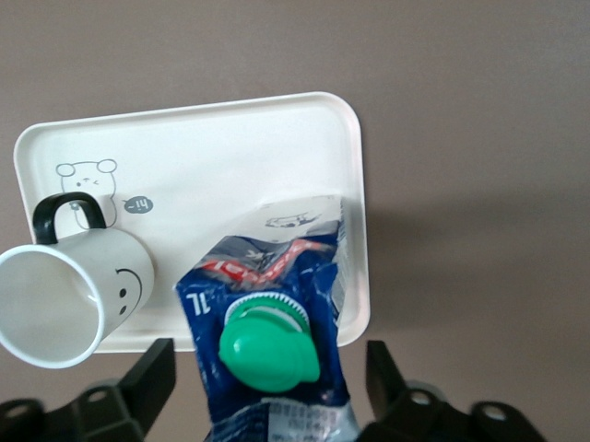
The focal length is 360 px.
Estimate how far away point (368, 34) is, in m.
0.283
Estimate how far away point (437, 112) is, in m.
0.287
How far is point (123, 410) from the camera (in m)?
0.107
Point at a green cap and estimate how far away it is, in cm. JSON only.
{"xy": [267, 349], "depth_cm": 11.7}
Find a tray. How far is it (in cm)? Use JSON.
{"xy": [172, 175], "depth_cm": 31.8}
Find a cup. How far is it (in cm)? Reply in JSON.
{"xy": [70, 289], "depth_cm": 32.4}
